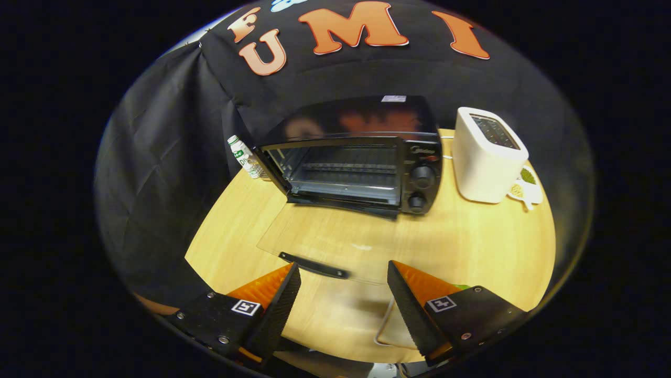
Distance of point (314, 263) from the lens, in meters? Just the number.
0.292

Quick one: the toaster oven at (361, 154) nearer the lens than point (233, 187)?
Yes

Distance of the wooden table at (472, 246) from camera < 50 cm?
Yes

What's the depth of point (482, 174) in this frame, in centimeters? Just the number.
23.4

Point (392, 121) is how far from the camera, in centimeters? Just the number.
22.0

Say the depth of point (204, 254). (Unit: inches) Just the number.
15.8

